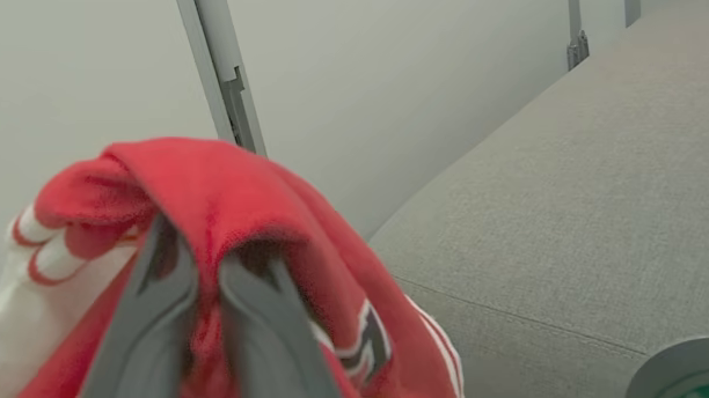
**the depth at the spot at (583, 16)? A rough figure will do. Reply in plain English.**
Along the camera's viewing axis, the spot at (583, 16) is 144cm out.

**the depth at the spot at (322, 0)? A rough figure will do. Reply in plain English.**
Along the camera's viewing axis, the spot at (322, 0) is 87cm out.

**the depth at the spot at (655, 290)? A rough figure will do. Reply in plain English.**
Along the camera's viewing axis, the spot at (655, 290) is 46cm out.

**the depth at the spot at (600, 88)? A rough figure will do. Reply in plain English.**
Along the camera's viewing axis, the spot at (600, 88) is 78cm out.

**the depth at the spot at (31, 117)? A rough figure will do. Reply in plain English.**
Along the camera's viewing axis, the spot at (31, 117) is 55cm out.

